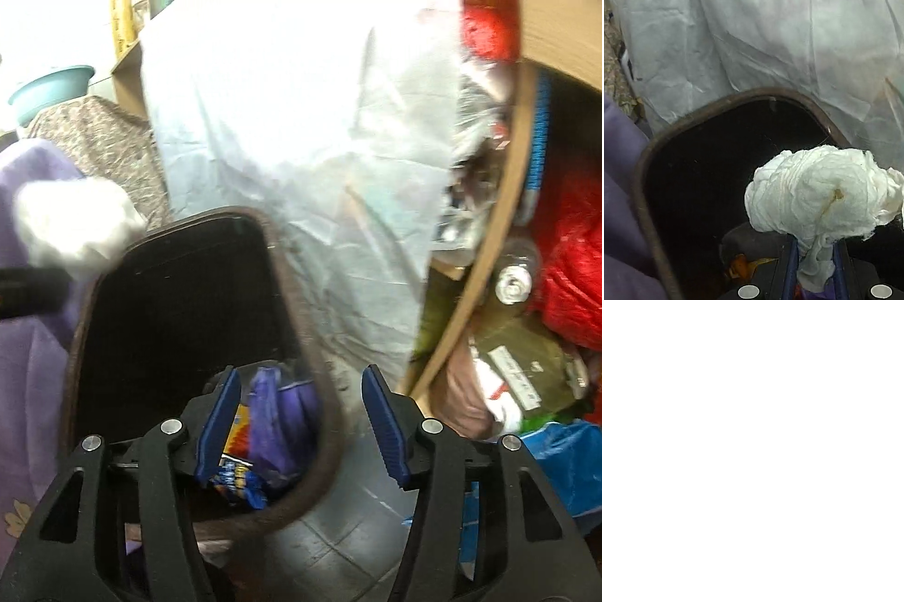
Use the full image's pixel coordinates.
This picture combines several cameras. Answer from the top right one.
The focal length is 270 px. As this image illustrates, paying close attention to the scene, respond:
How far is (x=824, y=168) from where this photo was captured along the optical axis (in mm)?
108

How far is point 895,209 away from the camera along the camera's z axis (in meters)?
0.101

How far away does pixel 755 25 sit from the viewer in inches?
12.09

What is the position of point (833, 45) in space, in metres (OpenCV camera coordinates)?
(0.076, -0.109, 0.258)

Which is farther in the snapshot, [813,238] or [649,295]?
[649,295]

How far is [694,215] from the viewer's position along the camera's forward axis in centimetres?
39.5

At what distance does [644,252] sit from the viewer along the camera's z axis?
21.9 cm

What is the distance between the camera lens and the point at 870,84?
0.854 ft

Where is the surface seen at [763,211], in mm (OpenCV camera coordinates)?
(4, 28, 123)

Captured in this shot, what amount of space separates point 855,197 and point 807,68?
0.225 meters

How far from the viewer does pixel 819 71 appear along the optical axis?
0.286 metres

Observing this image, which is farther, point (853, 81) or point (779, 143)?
point (779, 143)

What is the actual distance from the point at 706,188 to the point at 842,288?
31.4 cm

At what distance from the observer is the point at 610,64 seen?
2.557 ft

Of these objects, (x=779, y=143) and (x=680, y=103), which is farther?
(x=680, y=103)

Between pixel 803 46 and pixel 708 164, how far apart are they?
0.592 feet

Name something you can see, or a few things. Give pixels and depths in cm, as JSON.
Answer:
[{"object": "open dark trash bin", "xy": [650, 175], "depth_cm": 26.9}, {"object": "crumpled white tissue", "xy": [827, 193], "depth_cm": 10.4}]

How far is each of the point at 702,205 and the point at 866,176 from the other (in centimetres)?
32.5
